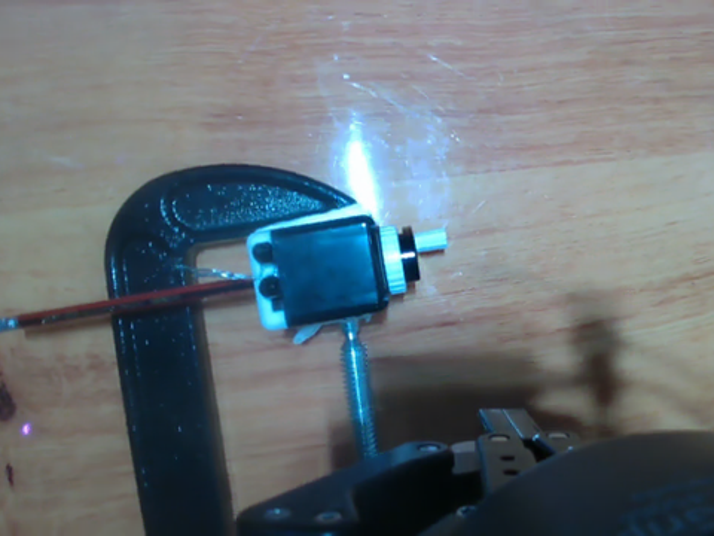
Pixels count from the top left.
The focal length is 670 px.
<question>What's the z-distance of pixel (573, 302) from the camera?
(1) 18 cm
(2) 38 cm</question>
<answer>(2)</answer>
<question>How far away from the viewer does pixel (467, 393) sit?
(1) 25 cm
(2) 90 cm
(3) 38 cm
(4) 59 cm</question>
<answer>(3)</answer>
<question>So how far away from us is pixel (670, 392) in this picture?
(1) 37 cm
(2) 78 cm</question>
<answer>(1)</answer>
